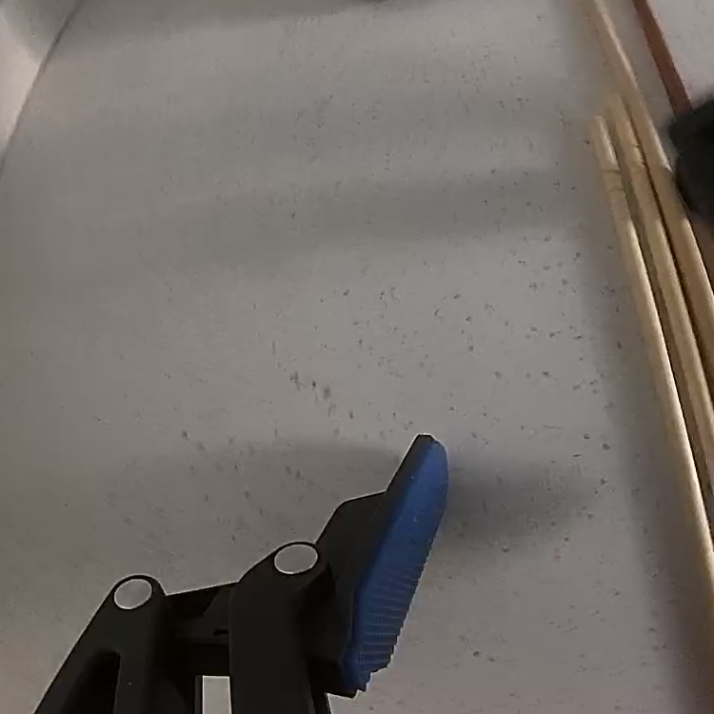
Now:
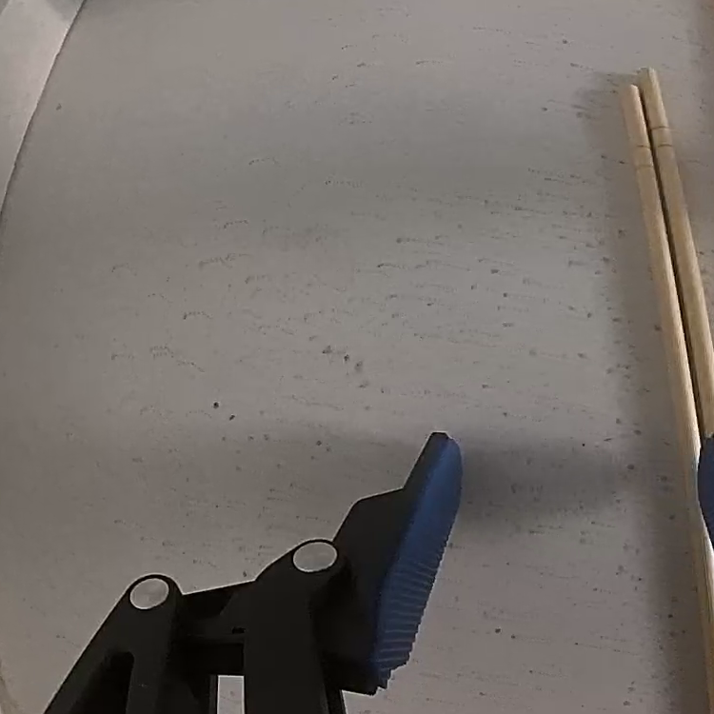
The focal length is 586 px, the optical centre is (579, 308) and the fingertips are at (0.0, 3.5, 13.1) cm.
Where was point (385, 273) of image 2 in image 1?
[349, 301]
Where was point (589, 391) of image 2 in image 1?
[557, 409]
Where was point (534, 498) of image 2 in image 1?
[506, 517]
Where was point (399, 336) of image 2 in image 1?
[366, 362]
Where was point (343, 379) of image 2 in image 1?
[311, 406]
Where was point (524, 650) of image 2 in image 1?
[506, 674]
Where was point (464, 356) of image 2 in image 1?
[431, 380]
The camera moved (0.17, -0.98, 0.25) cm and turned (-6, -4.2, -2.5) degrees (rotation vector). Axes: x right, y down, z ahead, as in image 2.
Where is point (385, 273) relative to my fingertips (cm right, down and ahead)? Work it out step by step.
Same point in image 1: (349, 301)
Lens distortion: small
Without the rotation = (349, 301) rotated by (6, 4.2, 2.5) degrees = (398, 231)
Parallax in y = 231 - 273 = -42 px
Pixels from centre = 231 - 308 = -77 px
Depth = (focal length · move down - pixels from centre · move ahead) / parallax = (586 · (-0.98) - (-77) · 0.25) / (-42) = (-574.28 - (-19.25)) / (-42) = -555.03 / (-42) = 13.2 cm
Right of the camera ≈ -4.6 cm
Down from the camera ≈ -0.8 cm
From the fingertips = (right, down, depth) - fingertips = (-4.6, -0.8, 13.2) - (0.0, 3.5, 13.1) = (-4.6, -4.3, 0.1) cm
Between the fingers? no
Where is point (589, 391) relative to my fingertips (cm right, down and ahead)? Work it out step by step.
Same point in image 1: (557, 409)
Lens distortion: small
Without the rotation = (557, 409) rotated by (6, 4.2, 2.5) degrees = (597, 347)
Parallax in y = 347 - 391 = -44 px
Pixels from centre = 347 - 308 = 39 px
Depth = (focal length · move down - pixels from centre · move ahead) / parallax = (586 · (-0.98) - 39 · 0.25) / (-44) = (-574.28 - 9.75) / (-44) = -584.03 / (-44) = 13.3 cm
Right of the camera = (x - centre x) · depth / focal length = (589 - 579) · 13.3 / 586 = 0.2 cm
Down from the camera = (y - centre y) · depth / focal length = (391 - 308) · 13.3 / 586 = 1.9 cm
From the fingertips = (right, down, depth) - fingertips = (0.2, 1.9, 13.3) - (0.0, 3.5, 13.1) = (0.2, -1.6, 0.2) cm
Between the fingers? maybe
